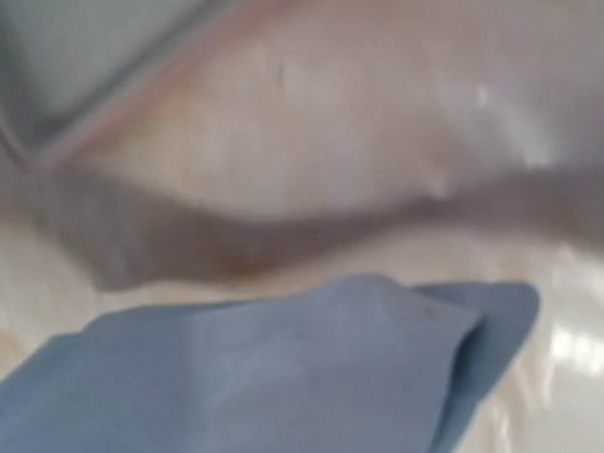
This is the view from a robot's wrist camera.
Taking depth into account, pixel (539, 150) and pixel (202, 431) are 7.7 centimetres apart.
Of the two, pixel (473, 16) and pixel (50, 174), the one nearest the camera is pixel (473, 16).
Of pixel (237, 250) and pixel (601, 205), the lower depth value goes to pixel (601, 205).
